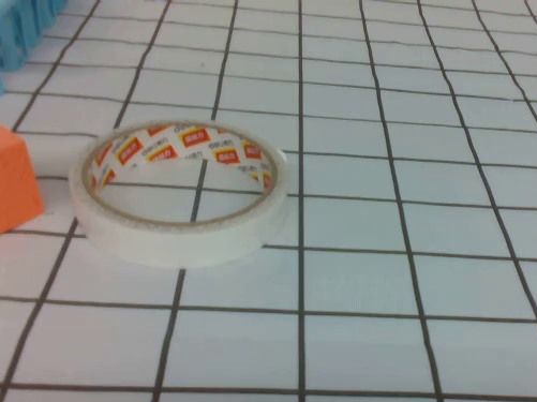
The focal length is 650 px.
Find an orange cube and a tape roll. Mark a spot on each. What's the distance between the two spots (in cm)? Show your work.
Orange cube: at (19, 197), depth ~ 27.1 cm
Tape roll: at (139, 240), depth ~ 26.1 cm
Offset across the image ~ 5.5 cm
Depth offset = 27.1 - 26.1 = 1.0 cm
Total distance = sqrt(offset across the image**2 + depth offset**2) = sqrt(5.5**2 + 1.0**2) = 5.6 cm
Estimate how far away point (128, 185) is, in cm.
30.9
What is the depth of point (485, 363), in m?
0.249
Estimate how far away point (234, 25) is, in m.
0.472
